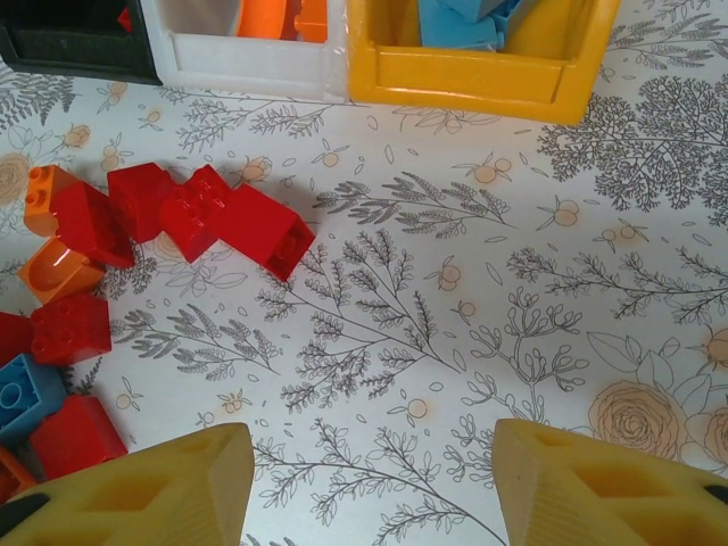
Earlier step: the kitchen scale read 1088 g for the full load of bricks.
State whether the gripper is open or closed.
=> The gripper is open.
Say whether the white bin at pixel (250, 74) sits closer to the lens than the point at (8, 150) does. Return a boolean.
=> True
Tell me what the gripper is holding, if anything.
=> The gripper isn't holding anything.
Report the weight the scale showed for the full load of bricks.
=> The scale showed 1088 g.
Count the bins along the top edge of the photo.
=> There are three bins.
